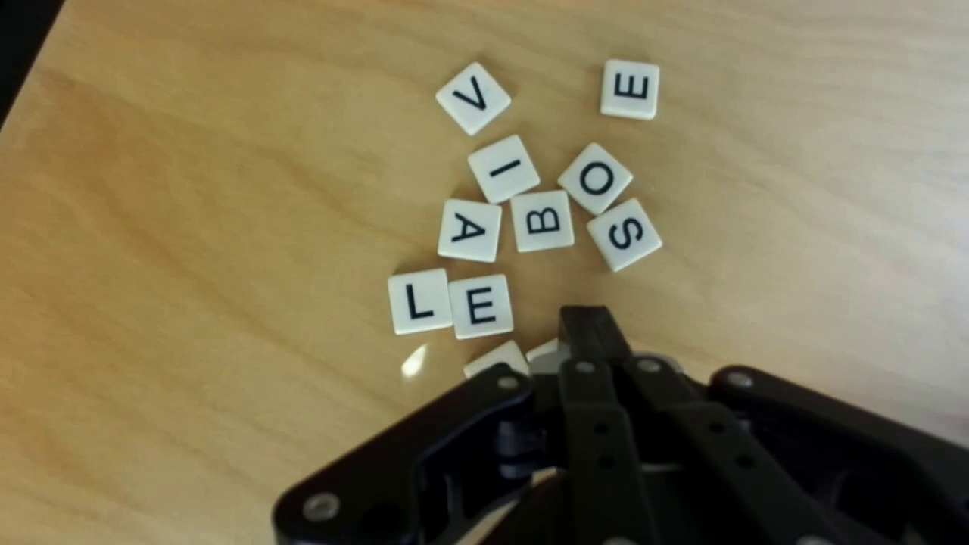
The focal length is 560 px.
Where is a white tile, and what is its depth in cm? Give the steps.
Position in the image: (506, 175)
Edge pixels: (478, 182), (528, 157)
Size in the image = sqrt((528 - 478)^2 + (182 - 157)^2) = 56 px
Real size: about 1.9 cm
Depth = focal length * real size / size in the image = 560 * 1.9 / 56 = 19.0 cm
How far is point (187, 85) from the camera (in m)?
0.184
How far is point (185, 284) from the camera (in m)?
0.176
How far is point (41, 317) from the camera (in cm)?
17.3
